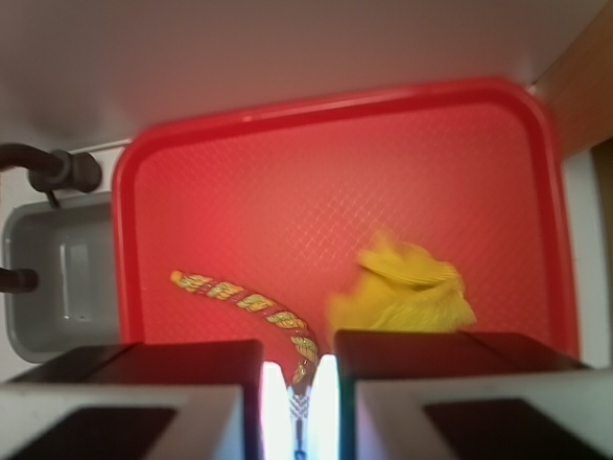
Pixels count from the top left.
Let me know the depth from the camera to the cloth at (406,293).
Maybe 0.29 metres.
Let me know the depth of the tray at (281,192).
Maybe 0.32 metres.
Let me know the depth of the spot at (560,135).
Maybe 0.27 metres.
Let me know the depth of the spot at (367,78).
Maybe 0.29 metres.
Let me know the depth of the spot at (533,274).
Maybe 0.29 metres.
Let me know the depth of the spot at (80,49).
Maybe 0.22 metres.
